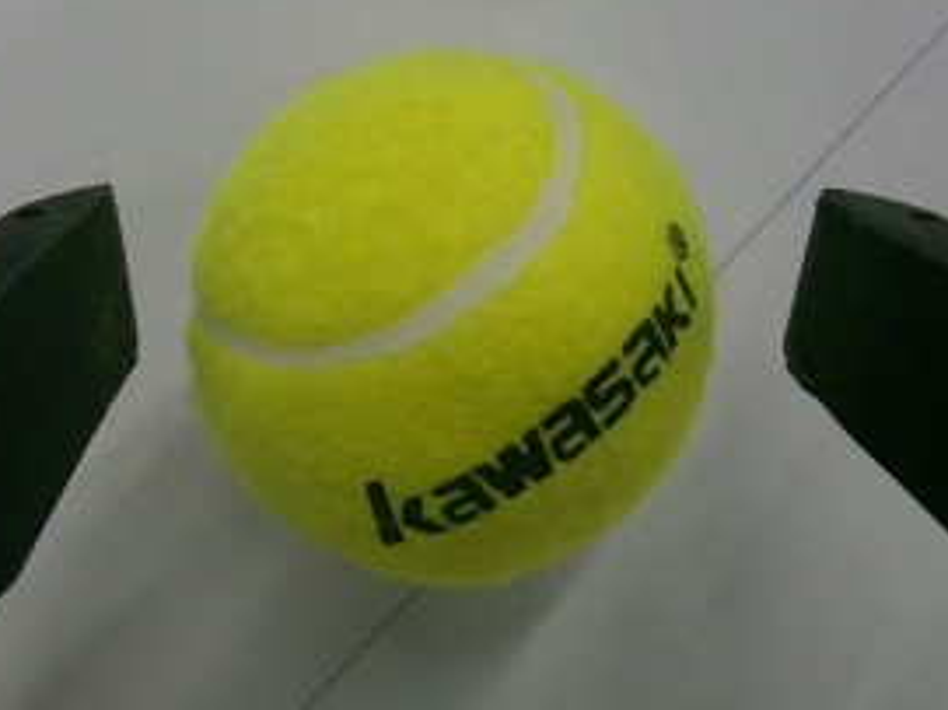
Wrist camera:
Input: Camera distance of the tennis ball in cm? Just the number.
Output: 7.1
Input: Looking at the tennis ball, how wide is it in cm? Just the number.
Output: 5.7
